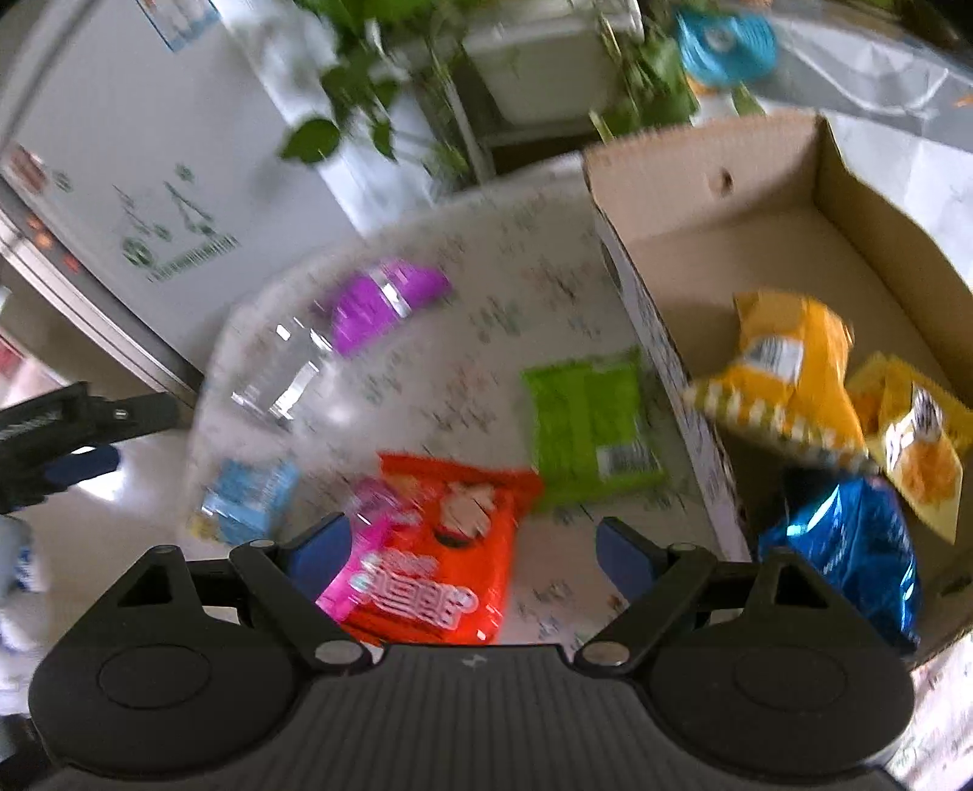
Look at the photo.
**What gripper opening do I need for the green packet @ (593, 451)?
a. 5.8 cm
b. 2.9 cm
c. 4.1 cm**
a

**What is the depth value of the orange-red packet @ (437, 580)?
a. 19.2 cm
b. 13.6 cm**
a

**The shiny blue bag @ (852, 533) from the green packet @ (593, 451), distance?
a. 23.2 cm
b. 72.5 cm
c. 41.0 cm
d. 13.1 cm**
d

